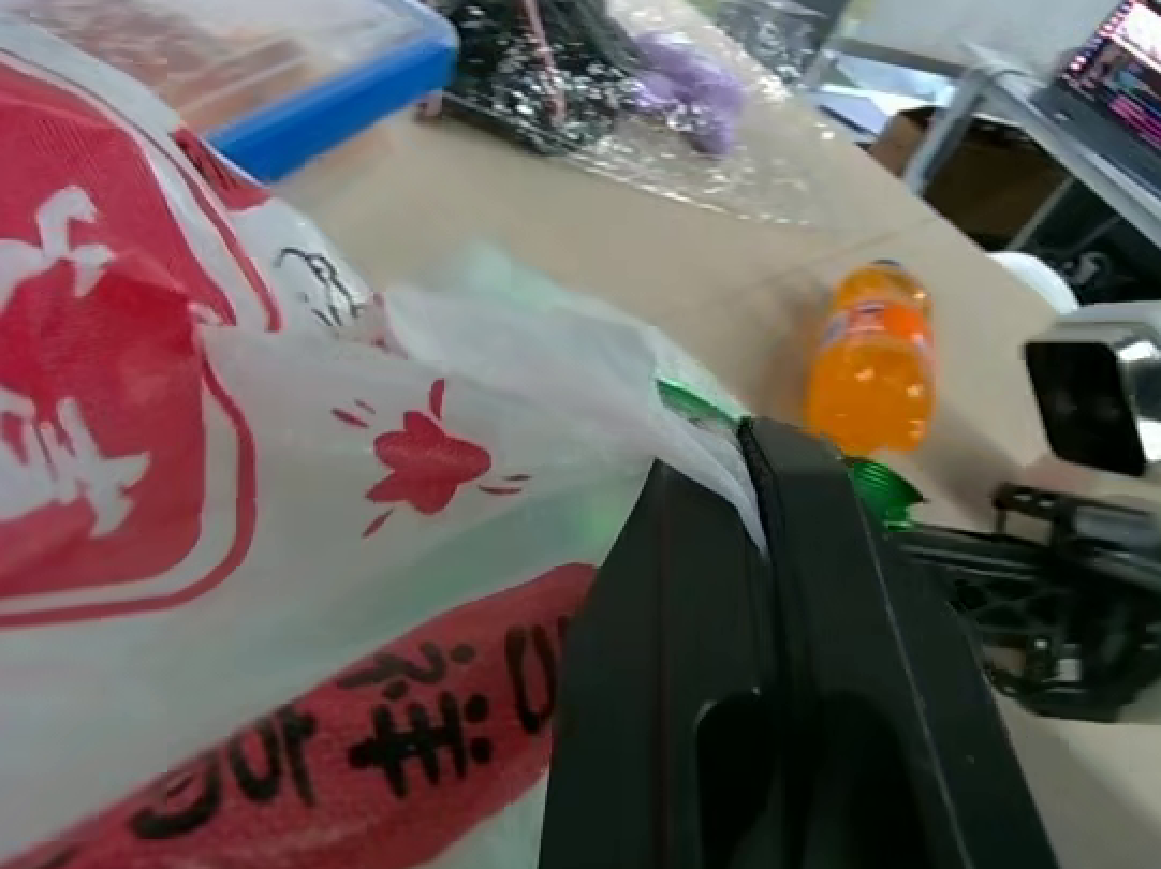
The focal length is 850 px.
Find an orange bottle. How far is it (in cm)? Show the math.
Location: (870, 395)
Edges: (816, 358), (932, 358)
Size in pixels = 932 − 816 = 116 px
Physical size ≈ 5.3 cm
Distance from the camera = focal length × physical size ÷ size in pixels = 850 × 5.3 ÷ 116 = 38.8 cm
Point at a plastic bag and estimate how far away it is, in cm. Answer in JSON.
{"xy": [632, 63], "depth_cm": 52.4}
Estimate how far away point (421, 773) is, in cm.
8.1
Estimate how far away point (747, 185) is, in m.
0.56
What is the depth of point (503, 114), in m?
0.46
